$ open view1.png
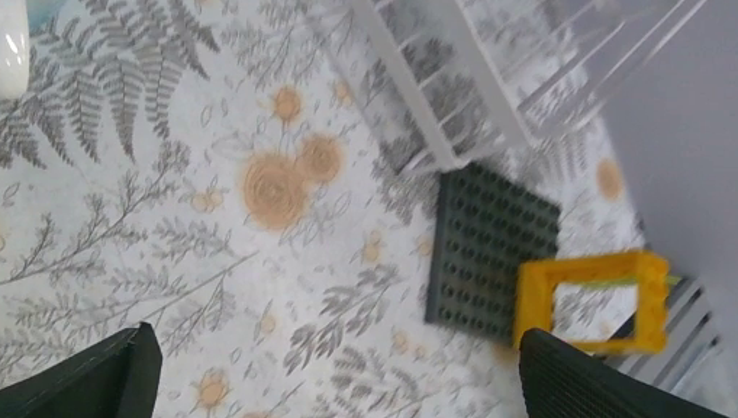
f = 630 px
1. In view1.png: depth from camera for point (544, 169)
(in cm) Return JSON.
{"answer_cm": 54.0}
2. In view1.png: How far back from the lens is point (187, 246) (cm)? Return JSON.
{"answer_cm": 32.7}
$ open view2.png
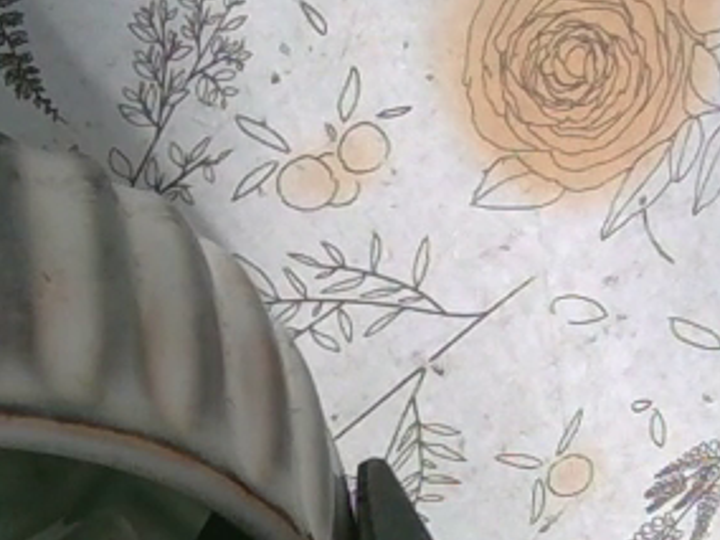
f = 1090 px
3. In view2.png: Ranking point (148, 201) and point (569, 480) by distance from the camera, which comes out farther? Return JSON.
{"answer": "point (569, 480)"}
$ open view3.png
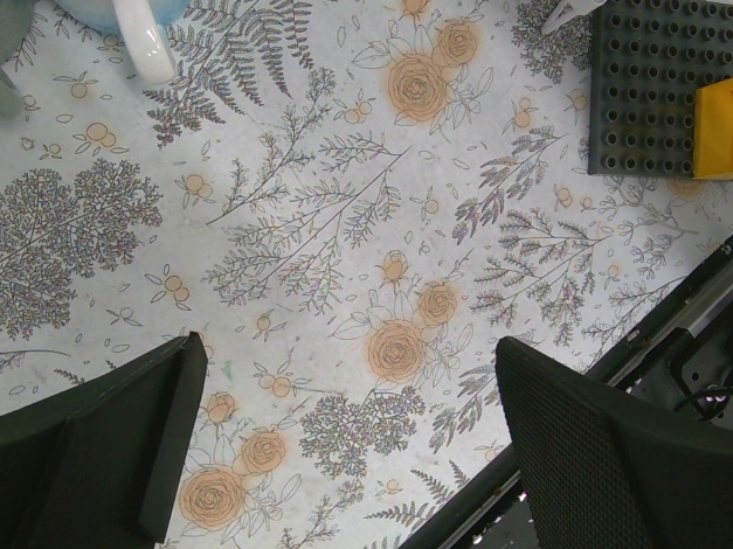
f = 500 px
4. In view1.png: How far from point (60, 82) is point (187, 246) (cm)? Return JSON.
{"answer_cm": 10.1}
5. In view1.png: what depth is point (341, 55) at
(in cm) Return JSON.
{"answer_cm": 41.7}
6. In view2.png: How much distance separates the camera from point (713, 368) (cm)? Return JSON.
{"answer_cm": 20.4}
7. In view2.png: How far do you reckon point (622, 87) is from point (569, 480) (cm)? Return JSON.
{"answer_cm": 7.4}
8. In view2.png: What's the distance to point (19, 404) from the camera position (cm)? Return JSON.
{"answer_cm": 9.0}
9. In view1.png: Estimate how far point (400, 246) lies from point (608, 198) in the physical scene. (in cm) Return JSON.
{"answer_cm": 27.1}
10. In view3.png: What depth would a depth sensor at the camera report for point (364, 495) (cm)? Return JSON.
{"answer_cm": 33.1}
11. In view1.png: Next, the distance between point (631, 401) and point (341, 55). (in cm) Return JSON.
{"answer_cm": 35.3}
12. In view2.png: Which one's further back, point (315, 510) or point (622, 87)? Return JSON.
{"answer": "point (622, 87)"}
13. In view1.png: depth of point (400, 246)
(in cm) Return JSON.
{"answer_cm": 42.1}
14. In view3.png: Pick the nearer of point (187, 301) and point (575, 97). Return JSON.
{"answer": "point (187, 301)"}
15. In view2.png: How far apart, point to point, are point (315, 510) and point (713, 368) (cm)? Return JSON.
{"answer_cm": 11.6}
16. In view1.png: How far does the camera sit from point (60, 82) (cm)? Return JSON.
{"answer_cm": 30.1}
